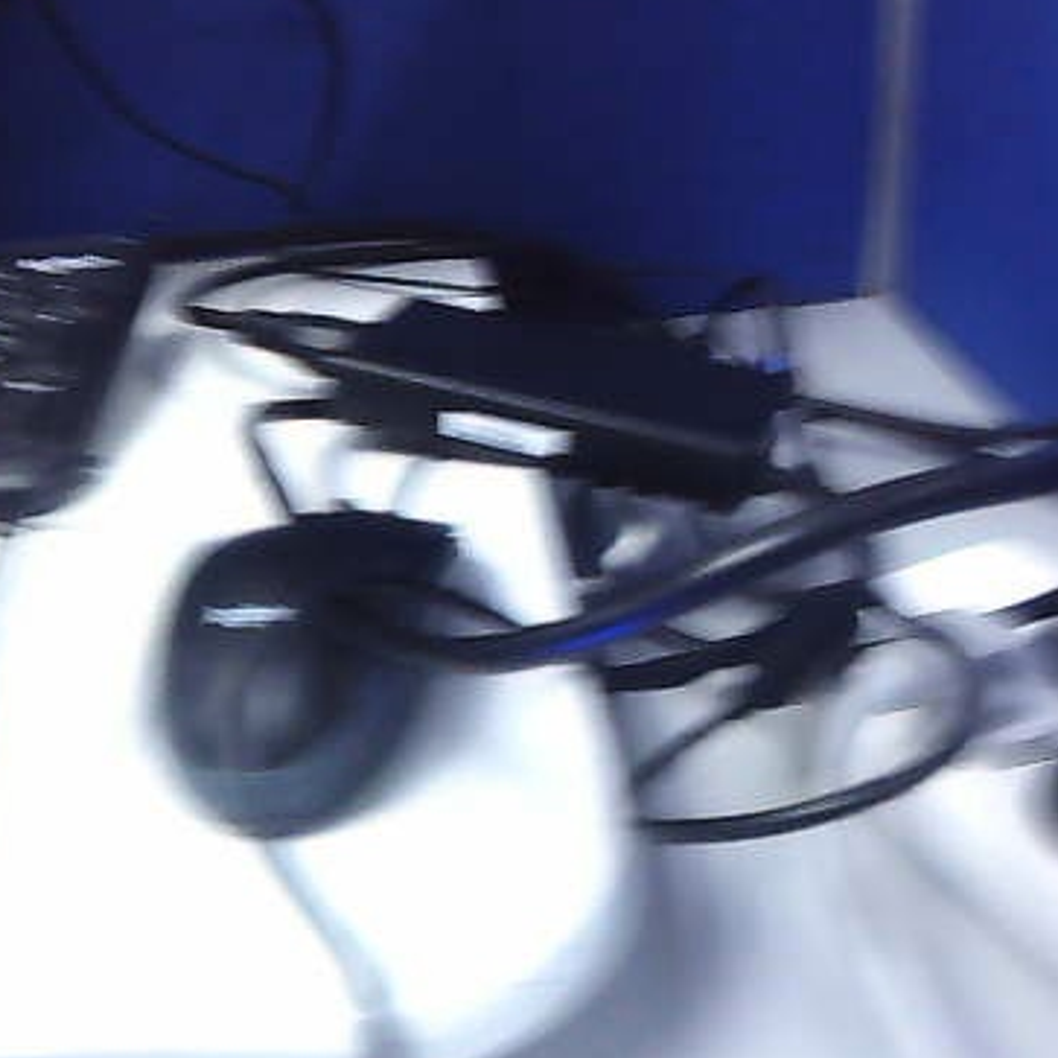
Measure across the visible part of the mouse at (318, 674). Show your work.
True size ≈ 5.3 cm
Opposite edges: (165, 641), (422, 697)
Size in the image = sqrt((422 - 165)^2 + (697 - 641)^2) = 263 px
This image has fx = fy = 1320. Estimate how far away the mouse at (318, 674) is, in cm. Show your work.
Distance = focal length * true size / size in the image = 1320 * 5.3 / 263 = 26.6 cm
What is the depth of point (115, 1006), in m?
0.23
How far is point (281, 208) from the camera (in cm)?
59.7
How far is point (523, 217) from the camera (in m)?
0.60
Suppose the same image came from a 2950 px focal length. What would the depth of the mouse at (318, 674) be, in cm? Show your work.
Distance = focal length * true size / size in the image = 2950 * 5.3 / 263 = 59.4 cm
